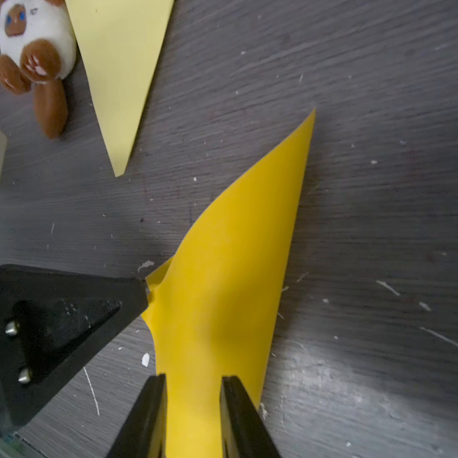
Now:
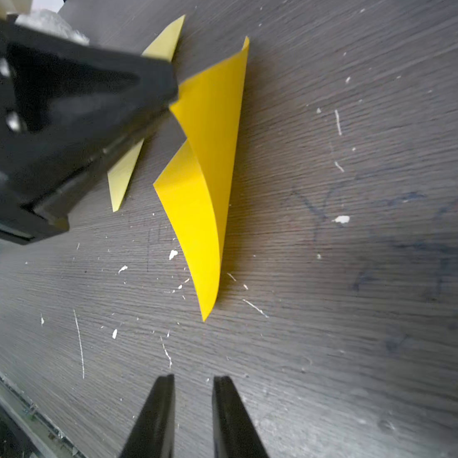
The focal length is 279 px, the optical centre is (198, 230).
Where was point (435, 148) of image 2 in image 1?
out of view
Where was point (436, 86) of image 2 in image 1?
out of view
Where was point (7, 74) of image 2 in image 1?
moved
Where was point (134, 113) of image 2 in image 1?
moved
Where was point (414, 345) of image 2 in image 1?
out of view
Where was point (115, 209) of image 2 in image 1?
[118, 173]
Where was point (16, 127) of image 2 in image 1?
moved
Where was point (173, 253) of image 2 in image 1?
hidden
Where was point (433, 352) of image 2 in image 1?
out of view
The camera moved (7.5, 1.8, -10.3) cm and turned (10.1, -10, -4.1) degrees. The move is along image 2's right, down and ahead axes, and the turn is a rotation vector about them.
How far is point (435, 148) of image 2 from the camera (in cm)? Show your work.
Match in image 1: out of view, so can't triangulate
Depth by eye ≈ 13.1 cm
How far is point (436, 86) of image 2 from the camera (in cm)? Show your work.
Match in image 1: out of view, so can't triangulate
Depth by eye ≈ 13.5 cm
